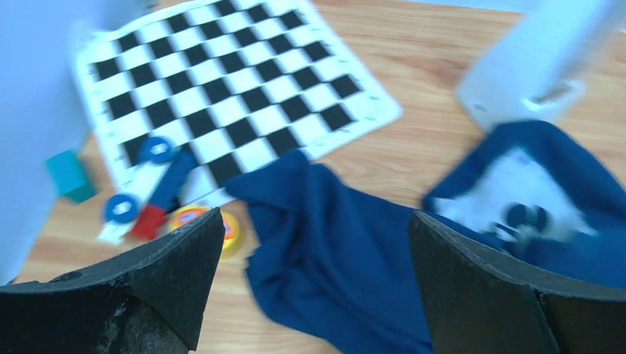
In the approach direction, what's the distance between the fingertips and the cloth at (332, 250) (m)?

~0.049 m

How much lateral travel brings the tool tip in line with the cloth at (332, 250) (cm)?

Right by 1.3 cm

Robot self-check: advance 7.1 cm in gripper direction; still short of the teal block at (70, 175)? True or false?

True

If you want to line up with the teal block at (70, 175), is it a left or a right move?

Left

